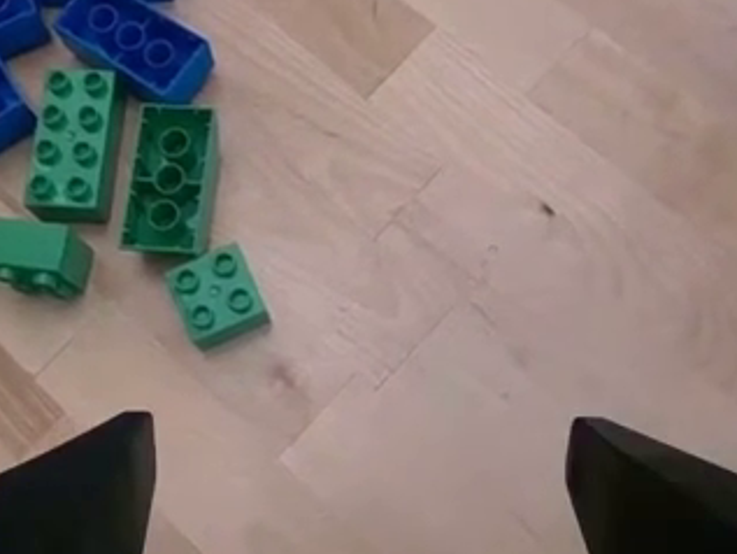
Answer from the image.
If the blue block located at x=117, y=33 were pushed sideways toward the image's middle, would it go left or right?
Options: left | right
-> right
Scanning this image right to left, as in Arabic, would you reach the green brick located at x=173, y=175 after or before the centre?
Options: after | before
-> after
